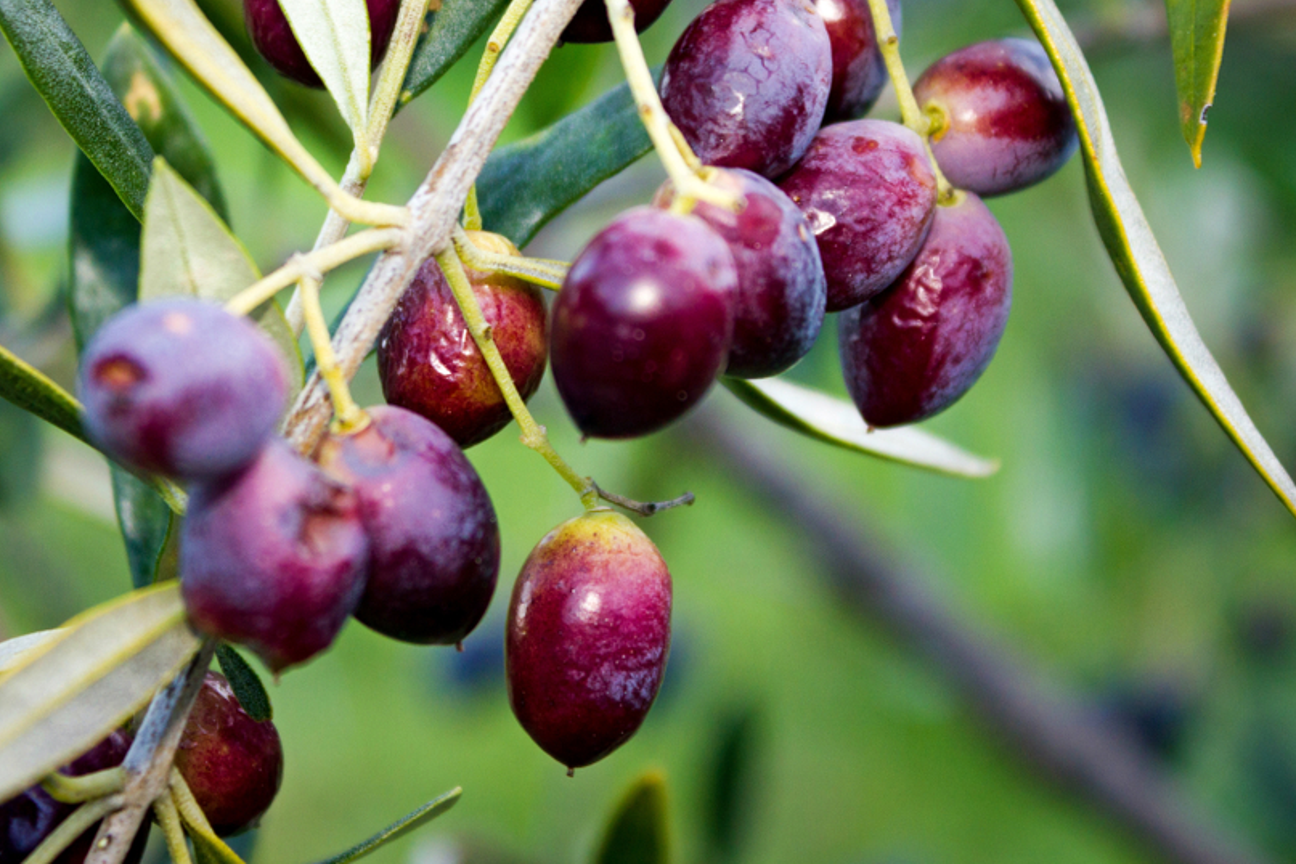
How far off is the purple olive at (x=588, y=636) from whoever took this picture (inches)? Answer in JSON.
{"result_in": 6.4}
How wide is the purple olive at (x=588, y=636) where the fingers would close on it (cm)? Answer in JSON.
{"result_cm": 1.4}
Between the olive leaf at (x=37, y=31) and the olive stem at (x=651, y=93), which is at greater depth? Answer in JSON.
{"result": "olive leaf"}
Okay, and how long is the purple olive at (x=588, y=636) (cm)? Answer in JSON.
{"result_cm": 2.3}
